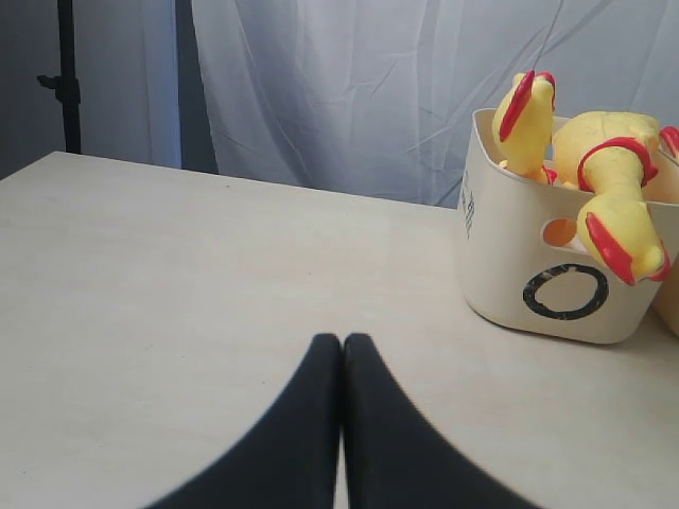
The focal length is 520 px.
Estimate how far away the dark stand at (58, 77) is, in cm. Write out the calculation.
Actual span ≈ 5.6 cm
Edges: (37, 79), (75, 76)
Apparent span = √((75 − 37)² + (79 − 76)²) = 38 px
Distance = focal length × actual span / apparent span = 520 × 5.6 / 38 = 76.6 cm
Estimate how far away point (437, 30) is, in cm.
73.3
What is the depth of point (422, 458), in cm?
7.0
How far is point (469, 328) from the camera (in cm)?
46.6
